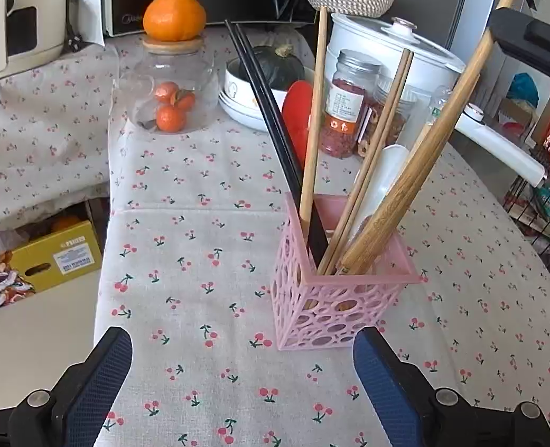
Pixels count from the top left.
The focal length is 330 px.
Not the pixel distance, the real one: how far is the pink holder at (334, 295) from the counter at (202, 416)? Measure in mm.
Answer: Roughly 124 mm
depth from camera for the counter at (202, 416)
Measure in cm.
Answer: Roughly 19.1 cm
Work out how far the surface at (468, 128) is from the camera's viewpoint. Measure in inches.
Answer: Roughly 17.6 in
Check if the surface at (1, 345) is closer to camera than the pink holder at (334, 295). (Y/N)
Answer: N
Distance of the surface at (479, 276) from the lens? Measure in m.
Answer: Roughly 0.346 m
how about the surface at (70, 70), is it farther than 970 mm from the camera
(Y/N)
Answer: N
